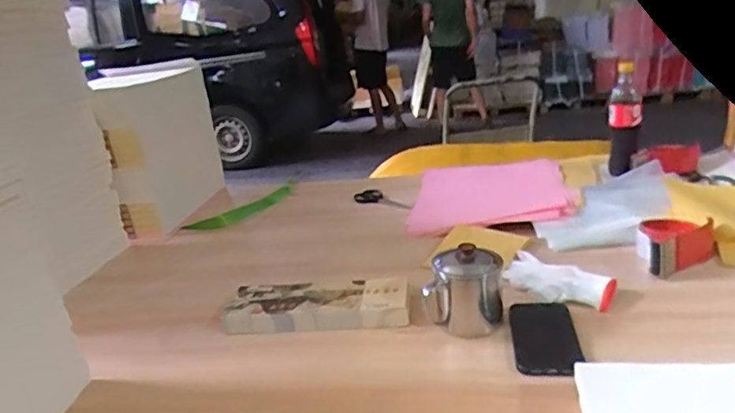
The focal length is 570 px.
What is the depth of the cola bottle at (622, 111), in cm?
118.6
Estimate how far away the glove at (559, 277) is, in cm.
83.1
